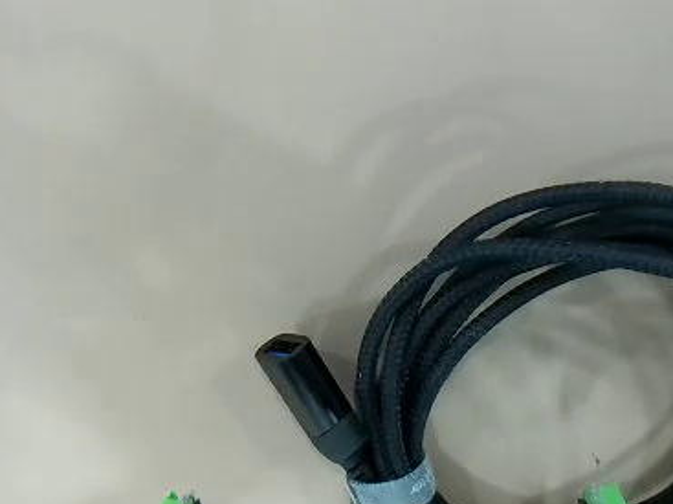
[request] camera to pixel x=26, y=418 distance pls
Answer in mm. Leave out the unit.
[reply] 169
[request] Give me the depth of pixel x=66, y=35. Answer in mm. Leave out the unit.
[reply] 149
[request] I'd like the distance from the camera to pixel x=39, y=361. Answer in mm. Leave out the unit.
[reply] 166
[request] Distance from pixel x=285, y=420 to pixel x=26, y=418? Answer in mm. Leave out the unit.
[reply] 74
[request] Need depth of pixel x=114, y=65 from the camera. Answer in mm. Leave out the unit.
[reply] 151
